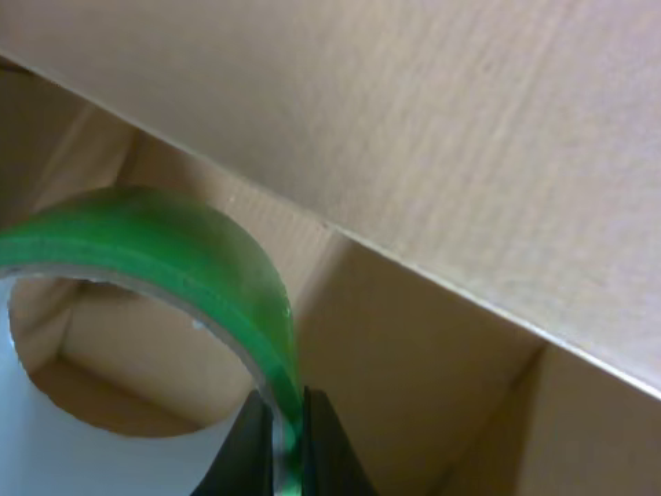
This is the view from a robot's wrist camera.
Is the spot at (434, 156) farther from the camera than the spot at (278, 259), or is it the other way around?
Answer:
The spot at (278, 259)
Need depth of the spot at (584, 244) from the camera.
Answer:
About 0.080m
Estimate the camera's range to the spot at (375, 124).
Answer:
About 0.077m
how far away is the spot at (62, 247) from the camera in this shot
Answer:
About 0.070m
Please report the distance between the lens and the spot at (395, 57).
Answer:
About 0.078m
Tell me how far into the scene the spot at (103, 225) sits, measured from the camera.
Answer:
About 0.081m
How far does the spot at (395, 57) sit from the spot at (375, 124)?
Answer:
About 0.012m
